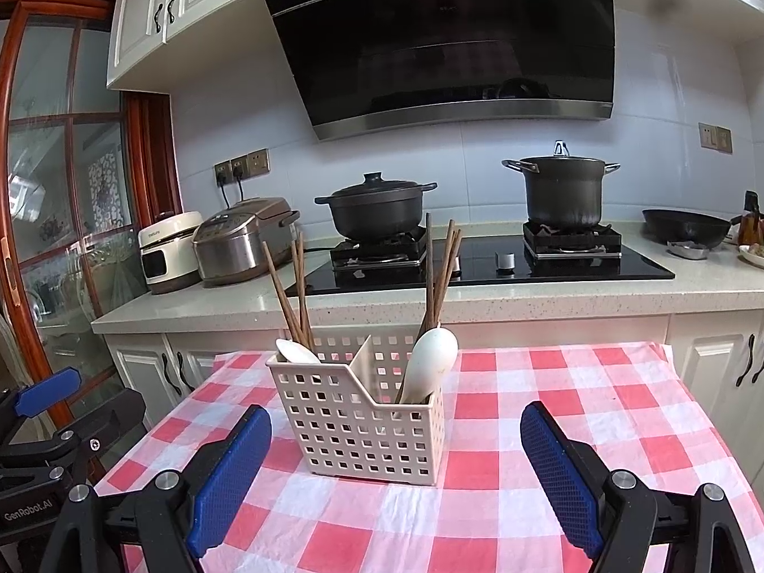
Prompt: If something struck the pan seen at (672,225) on its left as seen in the photo, would the pan seen at (672,225) move toward the middle or the edge of the frame?
Response: the edge

Prompt: Would someone who claims the pan seen at (672,225) lies left of the image centre be mistaken?
Response: yes

